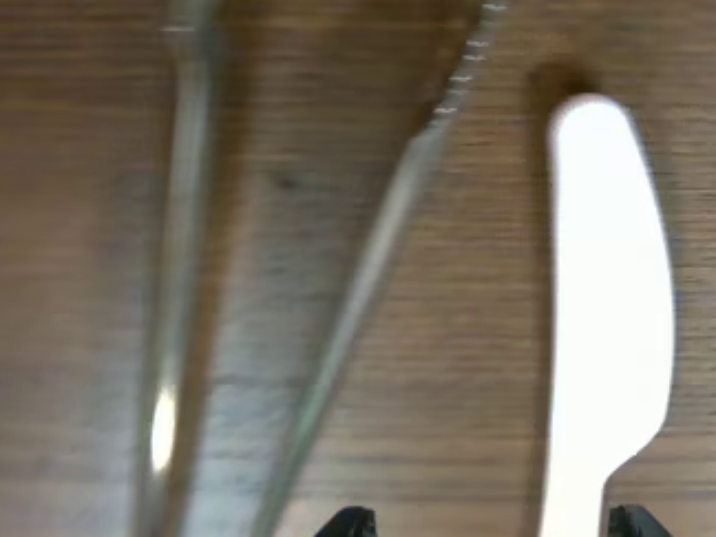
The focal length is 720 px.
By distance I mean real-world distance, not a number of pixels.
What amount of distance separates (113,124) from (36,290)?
0.040 meters

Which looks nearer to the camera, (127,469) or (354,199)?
(354,199)

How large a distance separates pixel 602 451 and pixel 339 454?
0.185ft

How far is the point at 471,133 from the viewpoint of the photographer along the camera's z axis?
11.5cm

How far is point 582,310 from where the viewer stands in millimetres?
128

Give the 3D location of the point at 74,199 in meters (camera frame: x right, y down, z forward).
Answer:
(-0.048, -0.012, 0.136)

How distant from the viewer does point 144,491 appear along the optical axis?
17.3 cm

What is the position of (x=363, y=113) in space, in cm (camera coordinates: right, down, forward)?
(0.1, -2.5, 11.8)

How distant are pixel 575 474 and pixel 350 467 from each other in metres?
0.049

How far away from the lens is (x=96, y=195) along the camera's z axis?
0.135m

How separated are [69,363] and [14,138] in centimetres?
4.7

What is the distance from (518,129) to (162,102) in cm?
5.7

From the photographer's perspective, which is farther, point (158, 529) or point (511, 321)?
point (158, 529)

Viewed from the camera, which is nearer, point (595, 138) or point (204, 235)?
point (595, 138)

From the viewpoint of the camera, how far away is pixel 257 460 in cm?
16.2

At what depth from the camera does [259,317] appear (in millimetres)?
142

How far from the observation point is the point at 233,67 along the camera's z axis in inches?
4.66

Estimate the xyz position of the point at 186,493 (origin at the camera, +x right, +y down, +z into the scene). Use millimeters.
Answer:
(-38, 51, 172)

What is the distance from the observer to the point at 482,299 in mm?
131

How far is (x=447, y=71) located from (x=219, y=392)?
0.081 m

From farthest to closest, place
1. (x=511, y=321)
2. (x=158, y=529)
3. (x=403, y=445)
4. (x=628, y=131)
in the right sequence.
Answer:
(x=158, y=529), (x=403, y=445), (x=511, y=321), (x=628, y=131)

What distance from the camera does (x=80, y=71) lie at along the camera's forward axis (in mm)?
124

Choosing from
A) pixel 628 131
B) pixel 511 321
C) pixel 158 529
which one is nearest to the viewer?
pixel 628 131
